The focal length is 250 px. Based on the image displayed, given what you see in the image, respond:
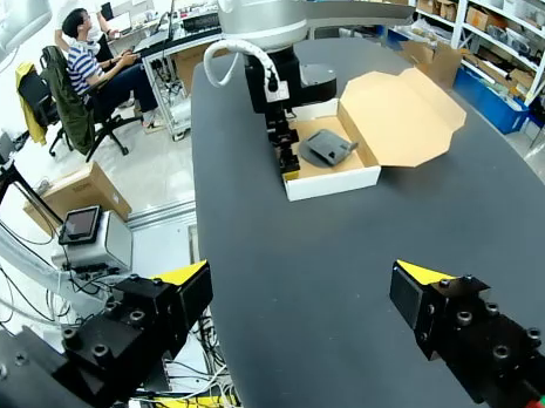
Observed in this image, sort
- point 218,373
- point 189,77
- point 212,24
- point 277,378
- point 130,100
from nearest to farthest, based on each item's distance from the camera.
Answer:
point 277,378
point 218,373
point 212,24
point 189,77
point 130,100

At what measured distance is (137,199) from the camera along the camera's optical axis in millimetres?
1420

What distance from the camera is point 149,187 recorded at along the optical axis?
1.47m

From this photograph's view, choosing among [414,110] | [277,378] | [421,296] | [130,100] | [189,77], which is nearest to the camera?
[421,296]

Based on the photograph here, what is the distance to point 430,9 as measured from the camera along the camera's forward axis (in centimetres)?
187.9

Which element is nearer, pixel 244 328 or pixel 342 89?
pixel 244 328

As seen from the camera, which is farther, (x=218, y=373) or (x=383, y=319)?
(x=218, y=373)

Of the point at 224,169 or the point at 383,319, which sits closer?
the point at 383,319

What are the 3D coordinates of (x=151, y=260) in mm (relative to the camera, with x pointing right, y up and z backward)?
(-584, -280, -1070)

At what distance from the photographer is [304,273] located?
295mm

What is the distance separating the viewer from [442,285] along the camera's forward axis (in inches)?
2.78

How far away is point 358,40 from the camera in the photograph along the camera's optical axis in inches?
31.09

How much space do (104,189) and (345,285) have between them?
4.262 ft

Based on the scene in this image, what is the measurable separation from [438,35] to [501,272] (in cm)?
333.9

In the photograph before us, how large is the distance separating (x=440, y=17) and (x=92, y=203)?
382.6 centimetres

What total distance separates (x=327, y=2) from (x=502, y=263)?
208.3 cm

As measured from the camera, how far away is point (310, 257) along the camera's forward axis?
1.009 ft

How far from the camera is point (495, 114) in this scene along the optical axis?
56.72 inches

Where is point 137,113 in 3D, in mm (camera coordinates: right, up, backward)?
(-1291, 802, -1957)

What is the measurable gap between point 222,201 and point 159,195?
1211 millimetres

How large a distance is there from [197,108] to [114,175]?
58.46 inches

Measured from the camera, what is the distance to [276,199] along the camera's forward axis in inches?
14.45

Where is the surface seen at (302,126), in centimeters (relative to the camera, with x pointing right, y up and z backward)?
(5.8, 15.2, -46.5)
